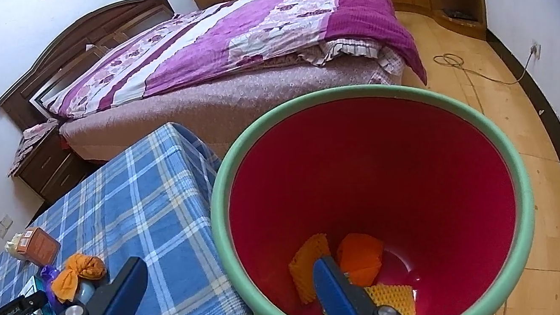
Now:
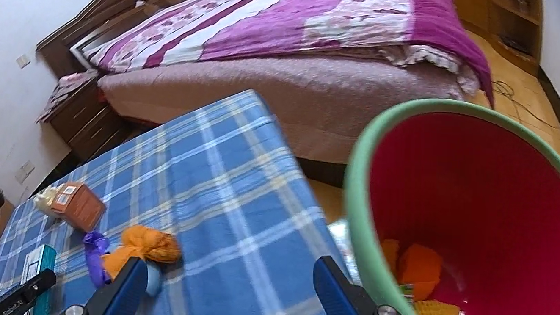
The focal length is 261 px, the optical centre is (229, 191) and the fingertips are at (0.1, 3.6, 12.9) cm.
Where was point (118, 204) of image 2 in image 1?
[68, 241]
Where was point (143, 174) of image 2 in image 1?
[86, 213]
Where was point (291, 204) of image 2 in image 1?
[184, 218]
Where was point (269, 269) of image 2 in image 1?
[166, 275]
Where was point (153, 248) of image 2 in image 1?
[83, 268]
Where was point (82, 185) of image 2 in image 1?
[38, 228]
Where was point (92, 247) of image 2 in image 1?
[47, 278]
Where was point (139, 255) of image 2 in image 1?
[75, 276]
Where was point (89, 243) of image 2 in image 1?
[45, 274]
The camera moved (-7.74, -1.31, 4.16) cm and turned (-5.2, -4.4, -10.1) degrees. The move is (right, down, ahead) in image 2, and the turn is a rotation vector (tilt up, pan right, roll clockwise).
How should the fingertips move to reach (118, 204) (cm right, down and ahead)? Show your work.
Same point in image 1: (68, 241)
Lens distortion: too large to triangulate
Estimated depth ~ 30.0 cm
Right of the camera ~ -13.7 cm
Down from the camera ~ 1.6 cm
From the fingertips = (right, down, depth) - fingertips = (-13.7, 1.6, 30.0) - (0.1, 3.6, 12.9) = (-13.8, -2.0, 17.1) cm
Between the fingers? no
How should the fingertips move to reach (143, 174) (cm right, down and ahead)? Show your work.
Same point in image 1: (86, 213)
Lens distortion: too large to triangulate
Estimated depth ~ 32.1 cm
Right of the camera ~ -11.0 cm
Down from the camera ~ -2.2 cm
From the fingertips = (right, down, depth) - fingertips = (-11.0, -2.2, 32.1) - (0.1, 3.6, 12.9) = (-11.1, -5.8, 19.2) cm
Between the fingers? no
